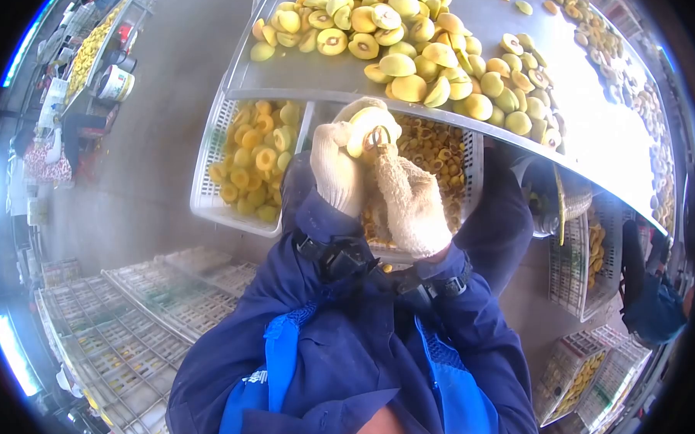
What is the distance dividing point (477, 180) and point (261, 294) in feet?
1.88

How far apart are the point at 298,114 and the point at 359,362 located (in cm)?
67.7

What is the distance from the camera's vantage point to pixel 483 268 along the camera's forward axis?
0.42 m

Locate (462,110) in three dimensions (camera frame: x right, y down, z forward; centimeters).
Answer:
(23.8, -22.0, 41.2)

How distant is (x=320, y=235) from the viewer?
296 mm

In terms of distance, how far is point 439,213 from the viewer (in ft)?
0.89

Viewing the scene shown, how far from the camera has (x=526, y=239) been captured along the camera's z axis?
0.40 meters

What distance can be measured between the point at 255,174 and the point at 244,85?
0.31 metres

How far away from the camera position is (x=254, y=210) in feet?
2.53

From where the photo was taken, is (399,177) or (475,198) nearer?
(399,177)

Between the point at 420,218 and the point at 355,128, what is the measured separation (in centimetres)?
12.2

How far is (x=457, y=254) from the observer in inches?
10.58

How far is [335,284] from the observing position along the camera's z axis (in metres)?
0.46

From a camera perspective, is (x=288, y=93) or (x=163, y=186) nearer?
(x=288, y=93)

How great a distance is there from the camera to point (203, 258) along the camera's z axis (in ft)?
2.72

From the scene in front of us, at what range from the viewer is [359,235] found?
326mm

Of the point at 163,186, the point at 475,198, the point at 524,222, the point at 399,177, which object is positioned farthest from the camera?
the point at 163,186

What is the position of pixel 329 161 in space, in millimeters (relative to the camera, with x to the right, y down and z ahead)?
(-19, -59, 247)

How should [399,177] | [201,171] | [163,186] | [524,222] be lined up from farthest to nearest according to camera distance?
1. [163,186]
2. [201,171]
3. [524,222]
4. [399,177]

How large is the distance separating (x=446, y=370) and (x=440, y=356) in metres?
0.03

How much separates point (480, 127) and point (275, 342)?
48.9cm

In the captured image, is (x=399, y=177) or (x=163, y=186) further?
(x=163, y=186)

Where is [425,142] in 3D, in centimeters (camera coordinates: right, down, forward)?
(23.9, -22.6, 67.0)
